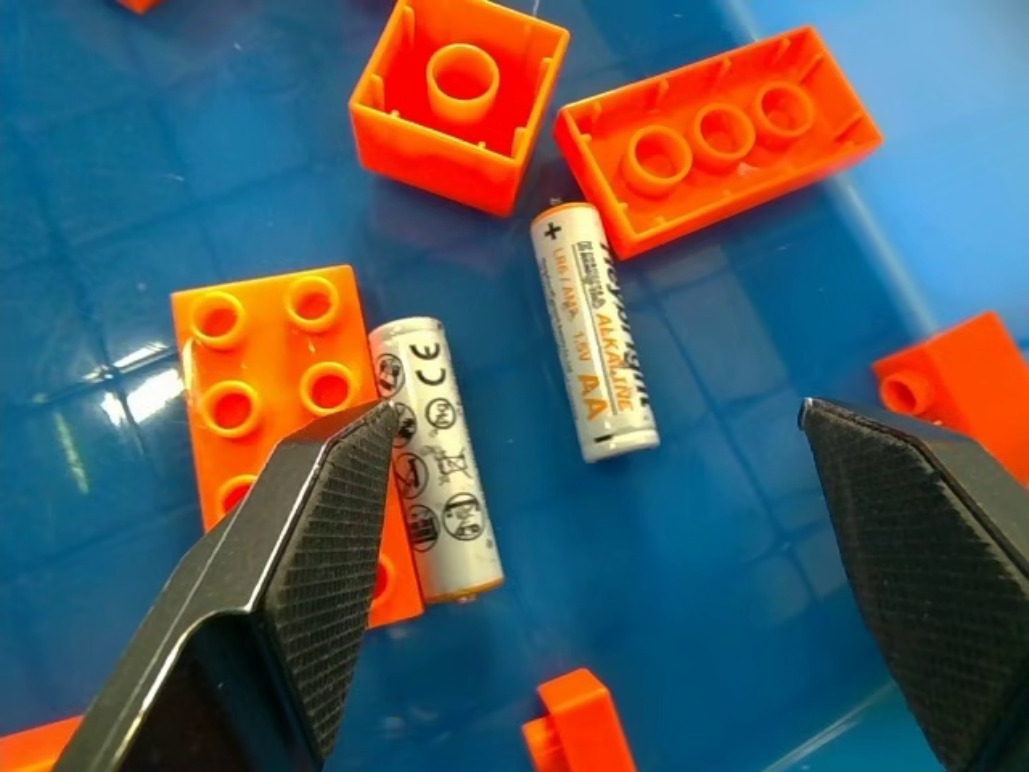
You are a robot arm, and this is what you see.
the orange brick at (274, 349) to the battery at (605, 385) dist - 2.3 in.
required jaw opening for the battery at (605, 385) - 0.6 in.
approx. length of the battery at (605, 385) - 1.9 in.
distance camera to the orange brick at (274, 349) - 4.4 in.
